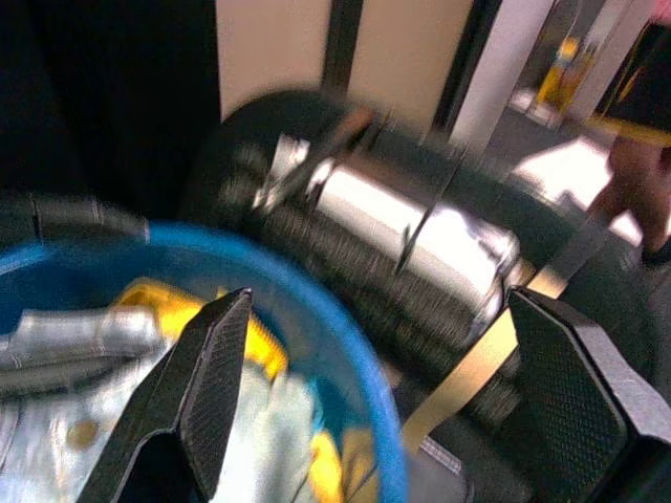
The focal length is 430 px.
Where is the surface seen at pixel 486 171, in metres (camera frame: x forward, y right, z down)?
(0.296, 0.106, -0.052)

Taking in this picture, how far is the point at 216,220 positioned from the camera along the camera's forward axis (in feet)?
1.04

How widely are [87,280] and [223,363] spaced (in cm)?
27.3

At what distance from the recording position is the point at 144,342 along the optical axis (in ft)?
1.01

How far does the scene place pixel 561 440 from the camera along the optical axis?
82 mm

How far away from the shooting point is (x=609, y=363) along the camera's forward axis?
75mm

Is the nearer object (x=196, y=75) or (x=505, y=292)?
(x=505, y=292)

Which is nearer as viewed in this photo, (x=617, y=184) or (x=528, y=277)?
(x=528, y=277)

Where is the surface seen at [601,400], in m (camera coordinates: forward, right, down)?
(0.071, 0.045, 0.026)

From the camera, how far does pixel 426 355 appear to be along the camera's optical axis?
0.827 ft

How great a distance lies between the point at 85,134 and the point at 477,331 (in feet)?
1.15

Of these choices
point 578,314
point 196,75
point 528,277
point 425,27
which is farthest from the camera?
point 425,27

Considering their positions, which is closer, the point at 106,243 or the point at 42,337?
the point at 106,243

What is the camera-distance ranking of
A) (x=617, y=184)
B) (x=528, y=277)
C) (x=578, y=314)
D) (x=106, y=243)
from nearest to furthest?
(x=578, y=314) → (x=106, y=243) → (x=528, y=277) → (x=617, y=184)

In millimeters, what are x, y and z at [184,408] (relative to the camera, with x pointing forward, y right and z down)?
(68, -25, 26)

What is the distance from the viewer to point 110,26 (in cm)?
31.9

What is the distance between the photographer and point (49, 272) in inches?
11.52

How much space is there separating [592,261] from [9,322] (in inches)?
15.22

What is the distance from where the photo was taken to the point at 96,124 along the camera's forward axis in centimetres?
36.2

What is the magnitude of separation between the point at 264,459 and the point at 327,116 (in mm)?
257

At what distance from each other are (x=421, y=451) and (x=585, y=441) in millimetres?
248

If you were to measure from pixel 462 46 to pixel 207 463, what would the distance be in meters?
1.06

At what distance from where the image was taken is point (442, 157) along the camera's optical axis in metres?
0.31
